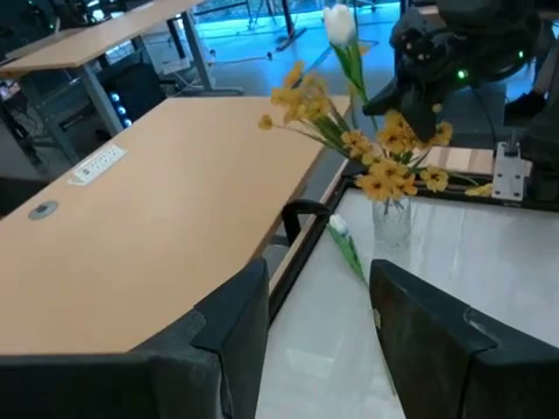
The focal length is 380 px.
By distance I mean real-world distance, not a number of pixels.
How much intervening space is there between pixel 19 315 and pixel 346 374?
608 mm

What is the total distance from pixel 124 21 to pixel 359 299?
352.0 cm

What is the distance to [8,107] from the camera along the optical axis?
11.078ft

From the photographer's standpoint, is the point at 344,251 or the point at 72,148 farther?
the point at 72,148

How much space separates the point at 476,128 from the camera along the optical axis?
2.217m

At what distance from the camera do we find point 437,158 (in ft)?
2.773

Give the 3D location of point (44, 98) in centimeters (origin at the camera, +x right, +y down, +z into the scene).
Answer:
(-192.4, -91.1, 309.5)

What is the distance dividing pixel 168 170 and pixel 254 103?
1.370 ft

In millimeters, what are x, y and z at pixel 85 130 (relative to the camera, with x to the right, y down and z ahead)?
(-1784, -722, 3476)

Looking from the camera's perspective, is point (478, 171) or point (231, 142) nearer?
point (478, 171)

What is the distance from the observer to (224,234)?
0.768 meters

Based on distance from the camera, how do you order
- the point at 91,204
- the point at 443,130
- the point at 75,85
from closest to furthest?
the point at 443,130, the point at 91,204, the point at 75,85

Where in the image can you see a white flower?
(339, 21)

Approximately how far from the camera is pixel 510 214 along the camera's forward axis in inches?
26.70

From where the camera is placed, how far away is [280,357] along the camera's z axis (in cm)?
55.5

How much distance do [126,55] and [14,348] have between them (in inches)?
144.72

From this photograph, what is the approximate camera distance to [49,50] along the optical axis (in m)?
2.934

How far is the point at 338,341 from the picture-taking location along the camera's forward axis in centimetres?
55.6
